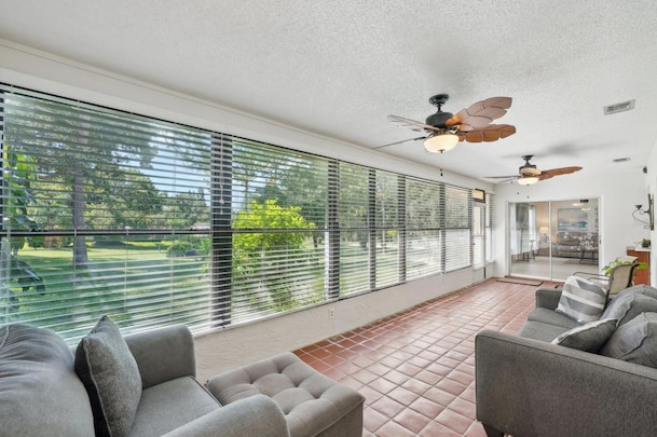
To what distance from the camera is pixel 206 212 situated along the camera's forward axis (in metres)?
2.54

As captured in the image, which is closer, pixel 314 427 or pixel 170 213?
pixel 314 427

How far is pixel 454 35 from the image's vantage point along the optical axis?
168 cm

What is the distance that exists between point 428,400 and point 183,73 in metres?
3.12

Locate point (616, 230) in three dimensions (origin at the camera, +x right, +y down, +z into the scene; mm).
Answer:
(5989, 249, 5976)

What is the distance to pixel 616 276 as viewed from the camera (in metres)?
3.63

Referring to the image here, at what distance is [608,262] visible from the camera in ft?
19.6

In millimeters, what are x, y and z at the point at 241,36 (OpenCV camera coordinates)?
(-518, -1078, 1702)

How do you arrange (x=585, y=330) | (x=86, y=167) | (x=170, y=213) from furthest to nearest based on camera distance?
(x=170, y=213)
(x=86, y=167)
(x=585, y=330)

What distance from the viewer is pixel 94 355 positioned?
1208mm

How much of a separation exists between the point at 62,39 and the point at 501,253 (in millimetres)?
8660

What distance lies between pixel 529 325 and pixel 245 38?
124 inches

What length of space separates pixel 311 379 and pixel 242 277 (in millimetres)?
1334

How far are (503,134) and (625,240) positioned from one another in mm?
5837

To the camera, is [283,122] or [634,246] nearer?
[283,122]

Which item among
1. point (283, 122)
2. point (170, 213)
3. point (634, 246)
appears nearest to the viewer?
point (170, 213)

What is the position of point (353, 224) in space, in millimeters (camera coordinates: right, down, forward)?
(332, 89, 3849)

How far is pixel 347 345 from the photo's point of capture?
10.7 ft

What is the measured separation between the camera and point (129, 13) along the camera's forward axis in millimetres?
1521

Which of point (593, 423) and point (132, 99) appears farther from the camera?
point (132, 99)

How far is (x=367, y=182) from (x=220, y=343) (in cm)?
272

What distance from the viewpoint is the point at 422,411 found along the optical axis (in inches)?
82.7

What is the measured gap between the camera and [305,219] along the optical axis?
331cm
